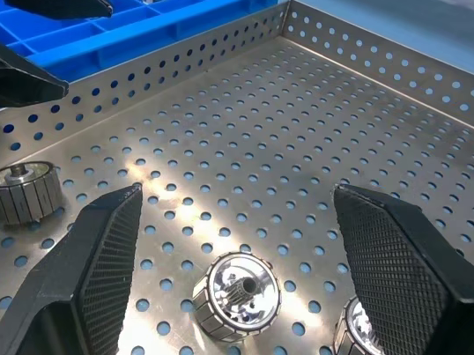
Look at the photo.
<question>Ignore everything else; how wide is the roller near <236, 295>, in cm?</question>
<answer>4.6</answer>
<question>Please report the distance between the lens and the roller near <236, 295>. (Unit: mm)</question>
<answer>161</answer>
